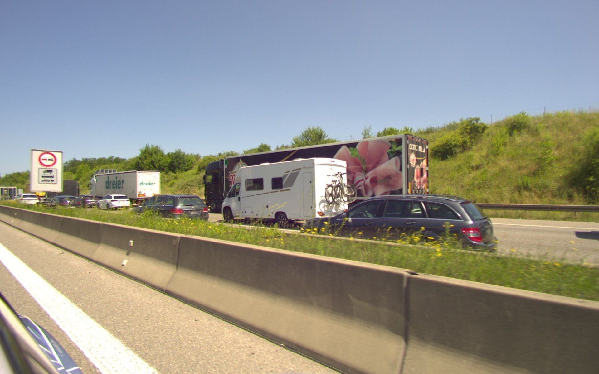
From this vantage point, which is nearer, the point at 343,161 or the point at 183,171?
the point at 343,161

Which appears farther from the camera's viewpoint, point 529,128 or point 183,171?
point 183,171

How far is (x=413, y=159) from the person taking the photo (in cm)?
1381

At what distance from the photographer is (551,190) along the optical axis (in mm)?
18782

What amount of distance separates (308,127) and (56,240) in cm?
2828

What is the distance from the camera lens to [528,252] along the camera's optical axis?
10.2ft

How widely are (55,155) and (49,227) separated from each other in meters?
7.23

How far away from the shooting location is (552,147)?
2075 centimetres

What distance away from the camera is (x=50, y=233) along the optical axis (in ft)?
32.0

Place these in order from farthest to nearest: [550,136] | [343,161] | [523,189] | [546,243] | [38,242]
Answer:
[550,136], [523,189], [343,161], [38,242], [546,243]

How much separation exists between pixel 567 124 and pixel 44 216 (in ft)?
112

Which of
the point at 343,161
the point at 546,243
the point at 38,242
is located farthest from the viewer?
the point at 343,161

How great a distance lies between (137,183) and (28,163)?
18.5 metres

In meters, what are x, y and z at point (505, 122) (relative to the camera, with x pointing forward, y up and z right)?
(27.44, 5.42, 18.56)

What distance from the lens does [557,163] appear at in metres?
20.7

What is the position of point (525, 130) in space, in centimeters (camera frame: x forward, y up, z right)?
(2655, 464, 1971)

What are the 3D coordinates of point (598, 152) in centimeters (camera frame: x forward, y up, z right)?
(1764, 187, 1721)

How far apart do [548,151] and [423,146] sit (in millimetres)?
11714

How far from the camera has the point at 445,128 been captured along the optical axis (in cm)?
3355

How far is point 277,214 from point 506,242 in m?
10.8

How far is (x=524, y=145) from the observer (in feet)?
79.6

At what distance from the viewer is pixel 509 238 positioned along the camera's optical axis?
3230 mm

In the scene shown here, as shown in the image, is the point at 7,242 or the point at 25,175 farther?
the point at 25,175
